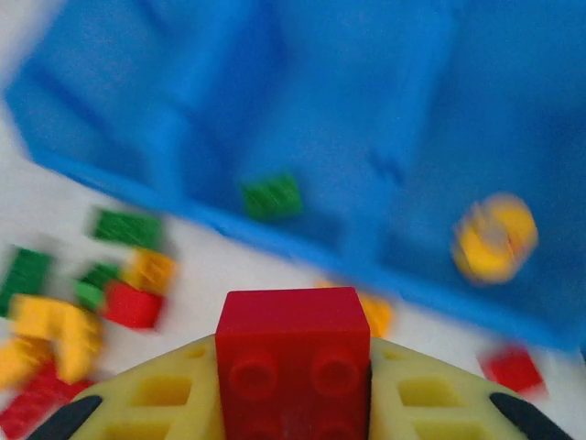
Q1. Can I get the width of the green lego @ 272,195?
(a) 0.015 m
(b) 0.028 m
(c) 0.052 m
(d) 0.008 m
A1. c

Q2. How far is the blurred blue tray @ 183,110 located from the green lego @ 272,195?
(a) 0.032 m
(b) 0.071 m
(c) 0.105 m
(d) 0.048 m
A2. c

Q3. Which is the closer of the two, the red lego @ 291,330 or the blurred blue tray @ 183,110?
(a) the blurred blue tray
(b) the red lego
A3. b

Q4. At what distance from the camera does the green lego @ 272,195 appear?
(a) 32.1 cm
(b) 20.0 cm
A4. a

